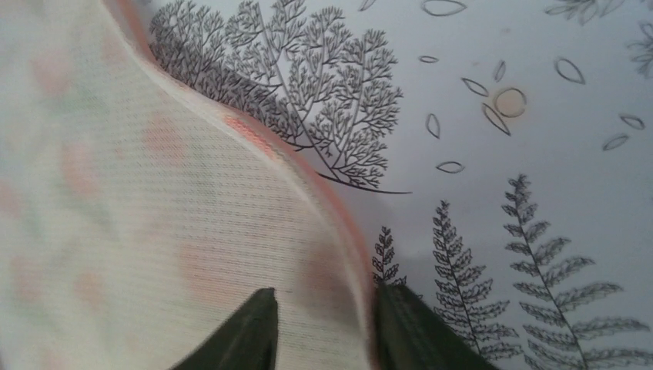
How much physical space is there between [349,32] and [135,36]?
8.9 centimetres

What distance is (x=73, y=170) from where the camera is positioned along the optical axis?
14.6 centimetres

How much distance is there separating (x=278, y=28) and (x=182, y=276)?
95mm

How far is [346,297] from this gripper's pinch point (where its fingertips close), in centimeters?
0.5

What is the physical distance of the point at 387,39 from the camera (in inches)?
3.74

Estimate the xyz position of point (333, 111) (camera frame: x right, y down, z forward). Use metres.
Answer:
(0.002, -0.024, 0.102)

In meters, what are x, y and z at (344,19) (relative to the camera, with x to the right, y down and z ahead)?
(0.005, -0.051, 0.099)

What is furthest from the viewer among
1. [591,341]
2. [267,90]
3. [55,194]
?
[55,194]

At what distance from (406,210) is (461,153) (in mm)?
21

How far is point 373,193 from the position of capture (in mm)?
98

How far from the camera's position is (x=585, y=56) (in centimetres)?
7.8

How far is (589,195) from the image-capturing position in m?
0.08

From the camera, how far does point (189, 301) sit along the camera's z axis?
0.403 ft

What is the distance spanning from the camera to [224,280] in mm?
116

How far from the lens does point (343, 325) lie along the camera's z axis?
0.10 metres

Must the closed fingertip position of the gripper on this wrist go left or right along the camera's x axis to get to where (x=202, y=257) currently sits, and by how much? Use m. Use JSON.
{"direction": "left", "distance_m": 0.048}

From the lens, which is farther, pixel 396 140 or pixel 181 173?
pixel 181 173

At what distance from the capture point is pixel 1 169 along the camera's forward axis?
0.17 meters

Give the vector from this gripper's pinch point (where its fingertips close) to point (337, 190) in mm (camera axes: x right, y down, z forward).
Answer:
(1, -33, 7)

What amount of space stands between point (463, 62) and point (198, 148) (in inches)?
3.52

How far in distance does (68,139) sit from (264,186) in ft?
0.35

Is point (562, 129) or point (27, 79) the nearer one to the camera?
point (562, 129)

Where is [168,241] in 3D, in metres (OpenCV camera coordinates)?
(-0.061, 0.020, 0.125)

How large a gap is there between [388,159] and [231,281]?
2.69 inches

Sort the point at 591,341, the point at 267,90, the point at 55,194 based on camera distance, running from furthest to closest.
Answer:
1. the point at 55,194
2. the point at 267,90
3. the point at 591,341

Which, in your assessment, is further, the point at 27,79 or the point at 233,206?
the point at 27,79

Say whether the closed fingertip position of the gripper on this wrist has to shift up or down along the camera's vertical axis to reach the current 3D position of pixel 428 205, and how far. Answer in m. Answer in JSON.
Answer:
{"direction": "up", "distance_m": 0.029}
